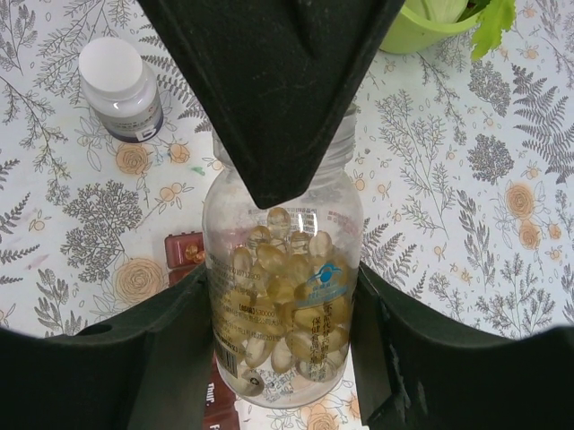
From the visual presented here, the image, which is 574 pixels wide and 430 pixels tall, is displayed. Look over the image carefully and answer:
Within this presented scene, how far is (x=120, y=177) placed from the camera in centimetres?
30.1

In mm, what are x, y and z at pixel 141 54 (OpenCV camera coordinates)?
(-134, -151, 319)

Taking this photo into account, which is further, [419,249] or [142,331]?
[419,249]

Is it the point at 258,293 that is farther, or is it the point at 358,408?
the point at 358,408

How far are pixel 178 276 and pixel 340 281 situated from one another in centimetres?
20.7

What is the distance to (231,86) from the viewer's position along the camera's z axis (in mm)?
66

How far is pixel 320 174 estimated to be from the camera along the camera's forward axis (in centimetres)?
9.1

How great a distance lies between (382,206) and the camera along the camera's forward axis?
0.358 meters

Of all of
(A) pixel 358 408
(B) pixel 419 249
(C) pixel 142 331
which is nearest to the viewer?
(C) pixel 142 331

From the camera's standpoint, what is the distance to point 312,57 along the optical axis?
65 millimetres

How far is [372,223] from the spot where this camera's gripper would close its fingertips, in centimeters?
22.1

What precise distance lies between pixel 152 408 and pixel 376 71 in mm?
385

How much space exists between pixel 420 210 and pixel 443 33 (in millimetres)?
166

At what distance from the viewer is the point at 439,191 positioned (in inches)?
14.83

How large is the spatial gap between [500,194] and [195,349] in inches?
15.92

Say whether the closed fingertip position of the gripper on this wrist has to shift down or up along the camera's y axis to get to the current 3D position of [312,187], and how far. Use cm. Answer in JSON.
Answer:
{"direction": "up", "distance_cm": 2.7}

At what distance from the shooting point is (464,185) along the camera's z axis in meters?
0.385

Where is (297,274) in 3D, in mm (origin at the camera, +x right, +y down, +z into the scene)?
(3, 15, 94)

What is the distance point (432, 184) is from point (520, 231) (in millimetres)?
122

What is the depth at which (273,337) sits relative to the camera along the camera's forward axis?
10.2 centimetres

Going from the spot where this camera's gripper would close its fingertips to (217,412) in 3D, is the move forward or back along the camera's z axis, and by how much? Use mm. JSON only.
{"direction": "forward", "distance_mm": 124}

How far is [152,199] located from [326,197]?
246 mm

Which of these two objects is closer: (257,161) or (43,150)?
(257,161)

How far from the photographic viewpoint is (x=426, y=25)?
302 mm

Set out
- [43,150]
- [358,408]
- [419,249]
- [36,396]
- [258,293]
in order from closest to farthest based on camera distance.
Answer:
[36,396] < [258,293] < [43,150] < [358,408] < [419,249]

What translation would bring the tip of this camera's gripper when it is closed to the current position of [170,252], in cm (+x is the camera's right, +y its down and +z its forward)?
(-9.3, 0.8, 13.6)

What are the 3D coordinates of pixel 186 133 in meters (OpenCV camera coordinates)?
(-0.091, -0.078, 0.320)
